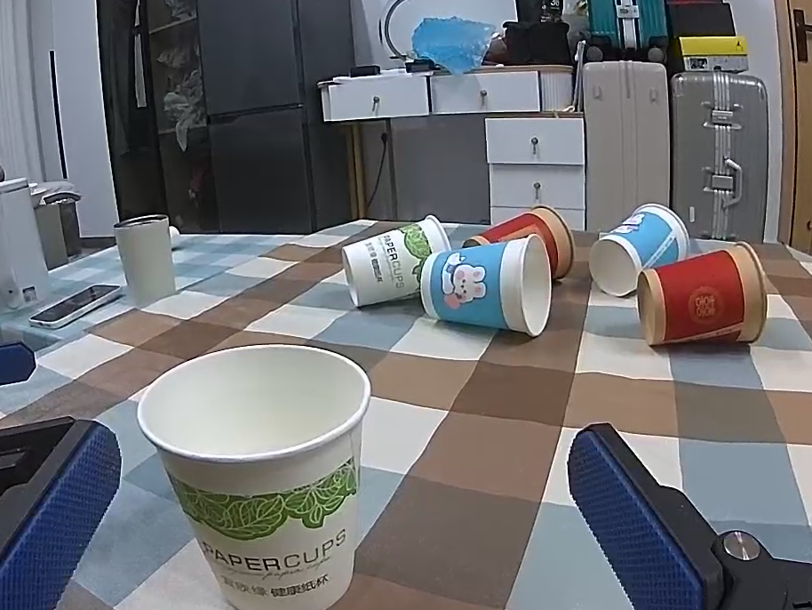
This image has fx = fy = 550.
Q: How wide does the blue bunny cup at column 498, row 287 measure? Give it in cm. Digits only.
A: 6.0
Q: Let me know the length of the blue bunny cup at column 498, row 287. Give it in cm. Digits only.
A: 10.2
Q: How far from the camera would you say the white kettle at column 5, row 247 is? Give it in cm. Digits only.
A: 80.3
